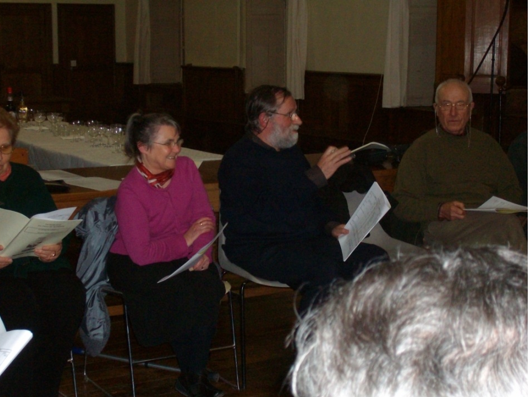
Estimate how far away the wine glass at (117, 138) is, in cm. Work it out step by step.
Edge pixels: (115, 124), (116, 152)
True size ≈ 20.7 cm
Size in pixels = √((116 - 115)² + (152 - 124)²) = 28 px
Focal length ≈ 740 px
Depth = focal length · true size / size in pixels = 740 · 20.7 / 28 = 547.1 cm
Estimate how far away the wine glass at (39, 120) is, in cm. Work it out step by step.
Edge pixels: (39, 110), (39, 131)
True size ≈ 18.5 cm
Size in pixels = 131 - 110 = 21 px
Depth = focal length · true size / size in pixels = 740 · 18.5 / 21 = 651.9 cm
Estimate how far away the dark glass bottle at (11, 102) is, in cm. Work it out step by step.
Edge pixels: (8, 86), (14, 117)
True size ≈ 32.1 cm
Size in pixels = √((14 - 8)² + (117 - 86)²) = 32 px
Depth = focal length · true size / size in pixels = 740 · 32.1 / 32 = 742.3 cm
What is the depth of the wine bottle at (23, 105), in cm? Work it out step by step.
Edge pixels: (22, 93), (22, 122)
True size ≈ 27.5 cm
Size in pixels = 122 - 93 = 29 px
Depth = focal length · true size / size in pixels = 740 · 27.5 / 29 = 701.7 cm
